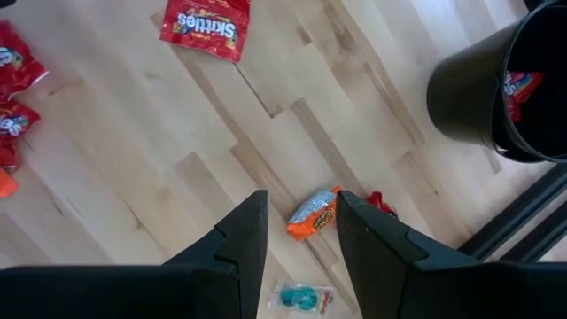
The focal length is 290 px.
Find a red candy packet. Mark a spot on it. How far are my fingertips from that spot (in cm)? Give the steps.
Where the fingertips would meet: at (310, 207), depth ≈ 10.9 cm
Red candy packet: at (205, 23), depth ≈ 29.1 cm
Forward = object depth - fingertip depth = 29.1 - 10.9 = 18.2 cm
Right of the fingertips ≈ -8.8 cm
Down from the fingertips ≈ -15.5 cm
Total distance = √(forward² + right² + down²) = √(18.2² + (-8.8)² + (-15.5)²) = 25.5 cm
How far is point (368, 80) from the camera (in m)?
0.34
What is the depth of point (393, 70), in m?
0.34
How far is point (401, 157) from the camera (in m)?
0.35
